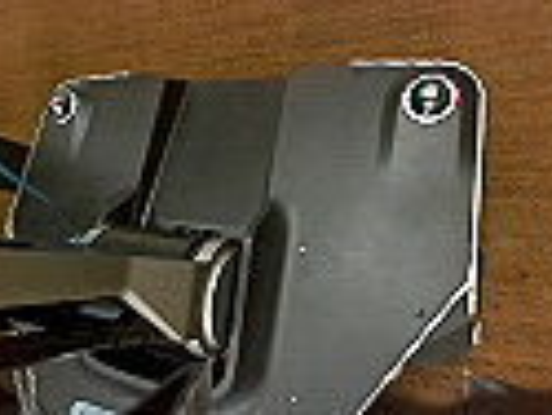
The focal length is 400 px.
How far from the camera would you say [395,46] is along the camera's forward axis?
55.9 centimetres

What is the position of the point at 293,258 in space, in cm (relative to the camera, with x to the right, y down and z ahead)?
(2.0, 5.6, 44.4)

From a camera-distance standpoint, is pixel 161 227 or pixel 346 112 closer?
pixel 346 112

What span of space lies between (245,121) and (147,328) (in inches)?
12.67

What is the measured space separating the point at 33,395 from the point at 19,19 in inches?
37.28

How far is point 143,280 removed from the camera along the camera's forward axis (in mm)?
332

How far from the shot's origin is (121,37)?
910 mm

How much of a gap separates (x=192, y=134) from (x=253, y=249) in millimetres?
226

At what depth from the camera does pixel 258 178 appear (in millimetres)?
521

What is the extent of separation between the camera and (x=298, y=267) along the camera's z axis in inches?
17.37

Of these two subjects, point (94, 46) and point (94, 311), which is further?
point (94, 46)

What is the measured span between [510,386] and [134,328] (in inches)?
18.10

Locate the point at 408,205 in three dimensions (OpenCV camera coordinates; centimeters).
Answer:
(14.2, -0.3, 42.7)

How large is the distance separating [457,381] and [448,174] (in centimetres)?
28.0

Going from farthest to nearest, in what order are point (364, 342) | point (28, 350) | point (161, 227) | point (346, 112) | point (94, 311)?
point (161, 227), point (346, 112), point (364, 342), point (94, 311), point (28, 350)

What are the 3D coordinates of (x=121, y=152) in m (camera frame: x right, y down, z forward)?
(-0.222, -0.080, 0.574)

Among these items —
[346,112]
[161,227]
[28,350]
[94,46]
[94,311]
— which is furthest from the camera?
[94,46]

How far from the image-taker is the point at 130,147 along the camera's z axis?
0.569 m

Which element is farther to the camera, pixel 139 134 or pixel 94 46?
pixel 94 46

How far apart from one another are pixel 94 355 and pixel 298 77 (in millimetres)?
424

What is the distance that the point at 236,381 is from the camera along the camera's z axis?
427 mm

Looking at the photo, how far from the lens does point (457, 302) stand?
15.46 inches

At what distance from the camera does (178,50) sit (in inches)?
30.76
